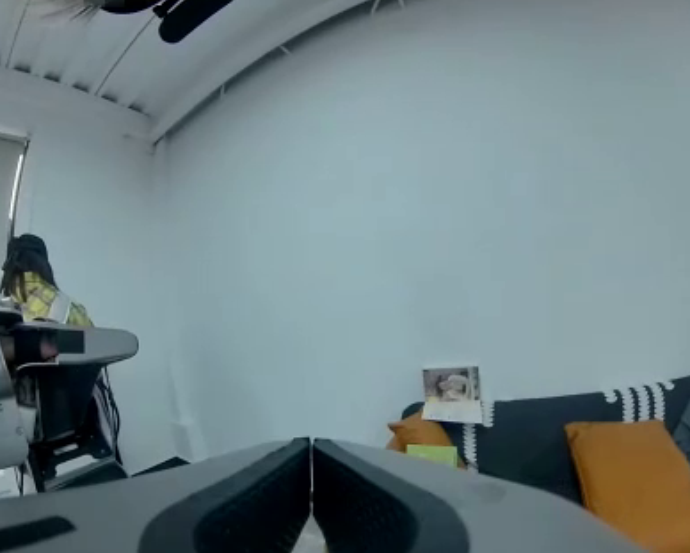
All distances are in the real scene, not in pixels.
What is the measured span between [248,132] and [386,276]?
1252mm

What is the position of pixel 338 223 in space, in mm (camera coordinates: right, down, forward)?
(-26, -243, 1233)

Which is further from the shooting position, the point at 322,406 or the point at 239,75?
the point at 239,75

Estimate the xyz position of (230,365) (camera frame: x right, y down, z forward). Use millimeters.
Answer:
(-665, 507, 1413)

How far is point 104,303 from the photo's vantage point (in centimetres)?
139.4

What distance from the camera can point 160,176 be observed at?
74.19 inches

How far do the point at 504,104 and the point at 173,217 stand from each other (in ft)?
6.818

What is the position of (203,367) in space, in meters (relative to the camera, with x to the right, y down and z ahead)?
(-0.895, 0.559, 1.494)

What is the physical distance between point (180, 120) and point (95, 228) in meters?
1.077

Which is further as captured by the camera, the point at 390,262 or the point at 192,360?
the point at 192,360

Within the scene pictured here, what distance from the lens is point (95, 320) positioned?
1.311 metres

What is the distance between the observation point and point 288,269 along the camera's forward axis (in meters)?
1.313

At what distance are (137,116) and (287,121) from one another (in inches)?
62.05

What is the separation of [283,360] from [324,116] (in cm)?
127.5

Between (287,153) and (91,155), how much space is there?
155.2 centimetres

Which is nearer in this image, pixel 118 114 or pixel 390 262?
pixel 390 262

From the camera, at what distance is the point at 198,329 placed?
5.039 ft

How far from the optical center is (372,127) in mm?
1226

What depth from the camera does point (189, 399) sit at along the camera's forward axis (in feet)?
5.021

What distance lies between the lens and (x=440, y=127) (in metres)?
1.106

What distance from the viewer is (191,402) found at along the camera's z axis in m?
1.519
